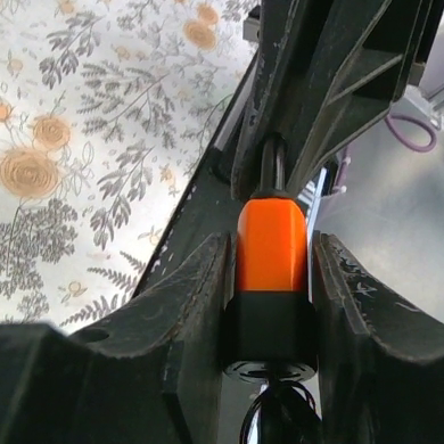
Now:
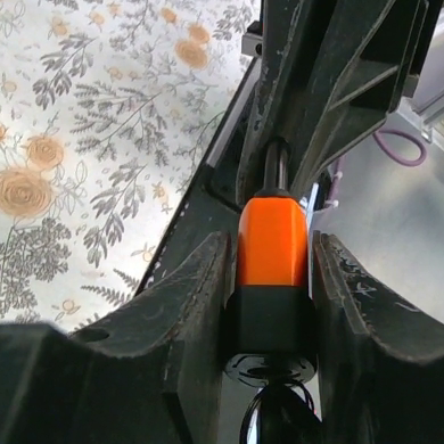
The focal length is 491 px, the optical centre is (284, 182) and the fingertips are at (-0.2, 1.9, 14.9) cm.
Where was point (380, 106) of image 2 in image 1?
[384, 96]
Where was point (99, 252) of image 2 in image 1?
[106, 234]
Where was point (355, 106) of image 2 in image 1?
[358, 96]
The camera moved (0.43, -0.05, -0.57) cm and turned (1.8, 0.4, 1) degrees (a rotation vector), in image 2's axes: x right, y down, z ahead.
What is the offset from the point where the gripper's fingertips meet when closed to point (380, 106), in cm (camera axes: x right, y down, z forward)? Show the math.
Same point in image 1: (384, 96)
Lens distortion: small
Corrected for the turn = (384, 96) rotated by (-1.8, -0.4, -1) degrees = (379, 110)
Disparity in y = 110 − 106 = 4 px, too small to triangulate
Depth ≈ 20.1 cm
Right of the camera = (x − centre x) × depth ÷ focal length = (380 − 284) × 20.1 ÷ 491 = 3.9 cm
Down from the camera = (y − centre y) × depth ÷ focal length = (106 − 182) × 20.1 ÷ 491 = -3.1 cm
Offset = (right, down, depth) − fingertips = (3.9, -3.1, 20.1) − (-0.2, 1.9, 14.9) = (4.1, -5.0, 5.2) cm
Between the fingers? no
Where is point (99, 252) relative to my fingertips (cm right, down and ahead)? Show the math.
Same point in image 1: (106, 234)
Lens distortion: small
Corrected for the turn = (106, 234) rotated by (-1.8, -0.4, -1) degrees = (102, 253)
Disparity in x = 102 − 99 = 3 px, too small to triangulate
Depth ≈ 37.2 cm
Right of the camera = (x − centre x) × depth ÷ focal length = (99 − 284) × 37.2 ÷ 491 = -14.0 cm
Down from the camera = (y − centre y) × depth ÷ focal length = (252 − 182) × 37.2 ÷ 491 = 5.3 cm
Offset = (right, down, depth) − fingertips = (-14.0, 5.3, 37.2) − (-0.2, 1.9, 14.9) = (-13.8, 3.4, 22.3) cm
Between the fingers? no
